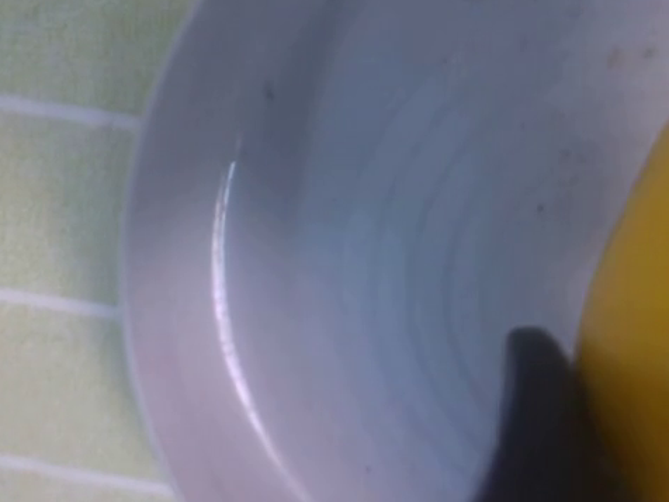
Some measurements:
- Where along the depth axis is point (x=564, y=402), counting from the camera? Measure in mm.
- 95 millimetres
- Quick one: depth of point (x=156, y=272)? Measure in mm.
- 166 millimetres
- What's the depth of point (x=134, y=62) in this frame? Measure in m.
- 0.154 metres
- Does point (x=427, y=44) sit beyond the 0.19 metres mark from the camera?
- nope
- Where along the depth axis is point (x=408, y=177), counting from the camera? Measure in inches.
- 6.1 inches
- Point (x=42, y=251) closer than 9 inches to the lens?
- yep
